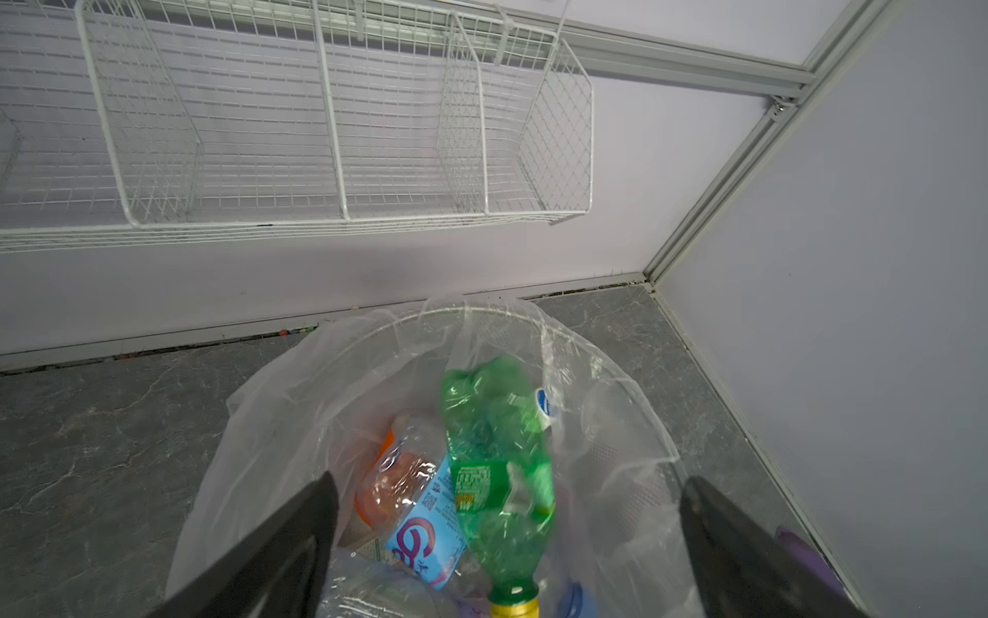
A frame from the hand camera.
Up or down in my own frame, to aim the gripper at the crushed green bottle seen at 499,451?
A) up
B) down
B) down
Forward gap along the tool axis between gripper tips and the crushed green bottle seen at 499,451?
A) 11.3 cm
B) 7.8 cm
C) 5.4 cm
A) 11.3 cm
